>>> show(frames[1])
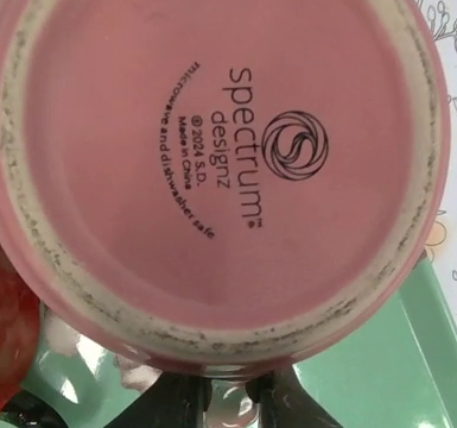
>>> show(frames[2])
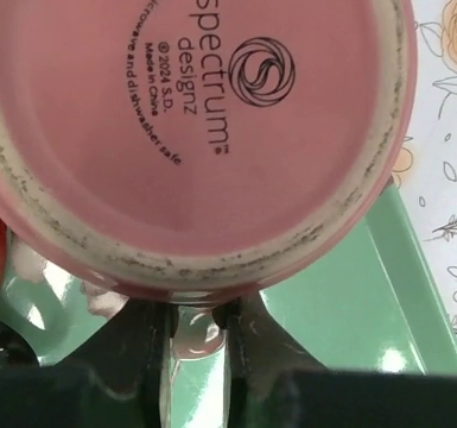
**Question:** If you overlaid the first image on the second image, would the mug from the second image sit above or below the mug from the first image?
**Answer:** above

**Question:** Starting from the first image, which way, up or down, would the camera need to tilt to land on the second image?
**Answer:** down

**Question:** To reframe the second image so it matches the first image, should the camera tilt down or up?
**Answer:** up

